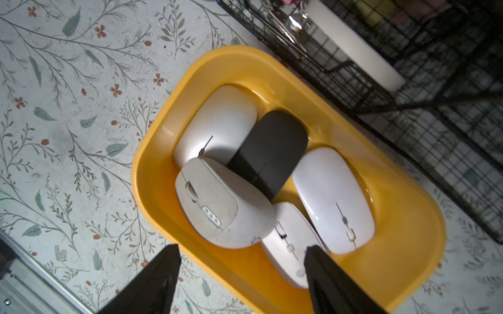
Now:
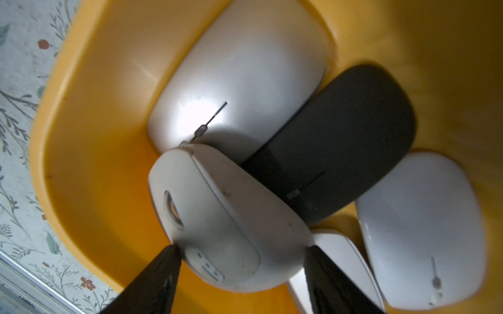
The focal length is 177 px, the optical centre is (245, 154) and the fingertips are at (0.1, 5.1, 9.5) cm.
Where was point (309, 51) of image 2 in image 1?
[246, 107]
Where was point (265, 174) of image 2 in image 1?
[238, 169]
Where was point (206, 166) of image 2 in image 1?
[208, 162]
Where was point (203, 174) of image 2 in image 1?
[206, 166]
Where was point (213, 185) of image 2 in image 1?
[212, 170]
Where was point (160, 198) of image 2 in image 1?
[183, 188]
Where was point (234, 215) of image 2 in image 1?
[222, 182]
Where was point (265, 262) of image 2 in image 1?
[240, 205]
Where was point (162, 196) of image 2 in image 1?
[185, 186]
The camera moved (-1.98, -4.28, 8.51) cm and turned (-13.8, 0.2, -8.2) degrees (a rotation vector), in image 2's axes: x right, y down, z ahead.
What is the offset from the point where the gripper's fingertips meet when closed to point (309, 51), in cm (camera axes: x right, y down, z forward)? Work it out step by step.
Match in image 1: (246, 107)
Lens distortion: small
With the camera's turn undone = (246, 107) rotated by (13.8, -0.2, 8.2) degrees = (256, 58)
Disparity in x = 256 - 309 = -53 px
Pixels from centre = 256 - 245 = 11 px
Depth = (focal length * move right - pixels from centre * move ahead) / disparity = (177 * (-1.98) - 11 * 8.51) / (-53) = (-350.46 - 93.61) / (-53) = -444.07 / (-53) = 8.4 cm
Right of the camera ≈ 3.1 cm
Down from the camera ≈ -4.6 cm
From the fingertips = (right, down, depth) - fingertips = (3.1, -4.6, 8.4) - (0.1, 5.1, 9.5) = (3.0, -9.7, -1.1) cm
Is that point where the fingertips would close? no
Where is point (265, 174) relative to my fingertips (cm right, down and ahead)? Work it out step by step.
Match in image 1: (238, 169)
Lens distortion: small
With the camera's turn undone = (238, 169) rotated by (13.8, -0.2, 8.2) degrees = (238, 125)
Disparity in y = 125 - 174 = -49 px
Pixels from centre = 125 - 154 = -29 px
Depth = (focal length * move down - pixels from centre * move ahead) / disparity = (177 * (-4.28) - (-29) * 8.51) / (-49) = (-757.56 - (-246.79)) / (-49) = -510.77 / (-49) = 10.4 cm
Right of the camera = (x - centre x) * depth / focal length = (265 - 245) * 10.4 / 177 = 1.2 cm
Down from the camera = (y - centre y) * depth / focal length = (174 - 154) * 10.4 / 177 = 1.2 cm
From the fingertips = (right, down, depth) - fingertips = (1.2, 1.2, 10.4) - (0.1, 5.1, 9.5) = (1.1, -3.9, 0.9) cm
Is that point where the fingertips would close? no
